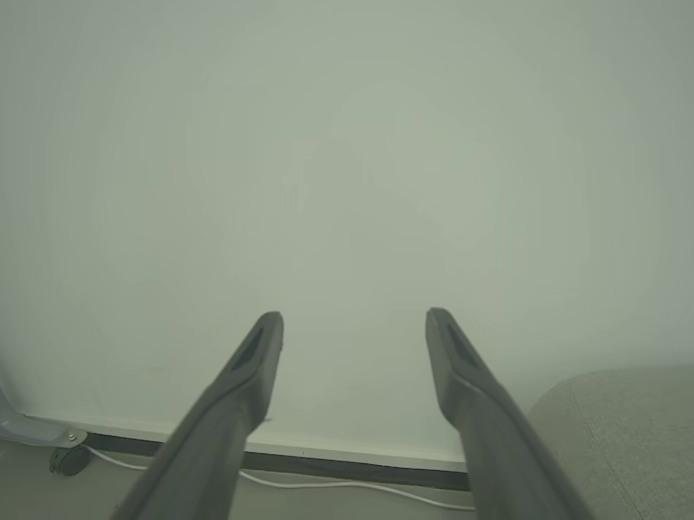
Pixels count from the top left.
From where the picture was taken, the black caster at (63, 462) is about 63.6 cm away.
Of pixel (29, 295) and pixel (679, 232), the one farther from the camera is pixel (29, 295).
Ranking pixel (541, 93) and pixel (556, 335) by depth, the farther comes out as pixel (556, 335).
